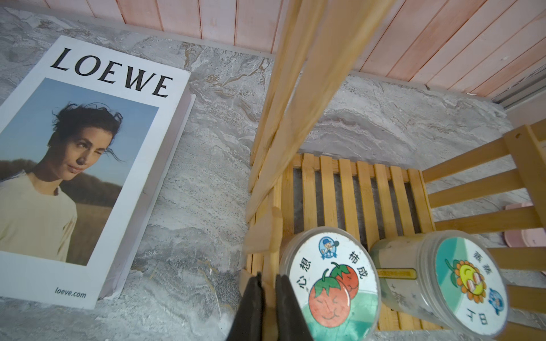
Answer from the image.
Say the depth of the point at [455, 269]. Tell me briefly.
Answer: Roughly 6.7 in from the viewpoint.
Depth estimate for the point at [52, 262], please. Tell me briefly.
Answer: Somewhere near 6.6 in.
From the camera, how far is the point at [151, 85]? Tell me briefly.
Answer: 9.6 in from the camera.
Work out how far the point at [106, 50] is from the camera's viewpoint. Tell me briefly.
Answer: Estimated at 9.8 in.
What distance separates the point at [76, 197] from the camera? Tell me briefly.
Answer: Approximately 7.4 in.
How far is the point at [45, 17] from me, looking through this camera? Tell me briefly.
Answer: The camera is 11.7 in from the point at [45, 17].
